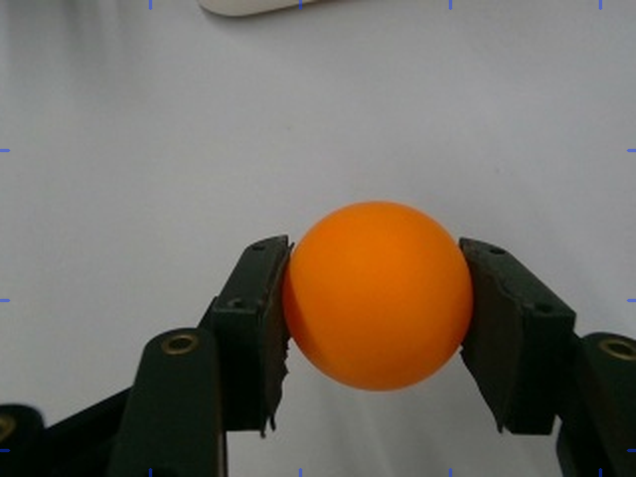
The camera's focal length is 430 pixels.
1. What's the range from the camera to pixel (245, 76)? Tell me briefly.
Looks like 0.240 meters.
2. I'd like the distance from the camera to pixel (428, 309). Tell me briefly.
About 0.074 meters.
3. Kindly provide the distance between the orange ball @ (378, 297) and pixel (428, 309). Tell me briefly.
It's about 0.010 meters.
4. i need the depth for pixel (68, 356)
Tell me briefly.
Roughly 0.170 meters from the viewpoint.
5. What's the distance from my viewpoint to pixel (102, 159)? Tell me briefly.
0.215 meters from the camera.
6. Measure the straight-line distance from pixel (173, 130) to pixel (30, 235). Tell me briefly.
Approximately 0.082 meters.
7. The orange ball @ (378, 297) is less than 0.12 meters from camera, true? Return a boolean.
True
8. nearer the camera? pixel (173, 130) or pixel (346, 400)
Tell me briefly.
Pixel (346, 400), by the look of it.
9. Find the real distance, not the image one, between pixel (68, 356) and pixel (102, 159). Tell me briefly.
Roughly 0.096 meters.
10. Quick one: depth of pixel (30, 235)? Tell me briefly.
The camera is 0.196 meters from pixel (30, 235).
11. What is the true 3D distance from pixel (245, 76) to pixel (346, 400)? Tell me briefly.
Just about 0.177 meters.
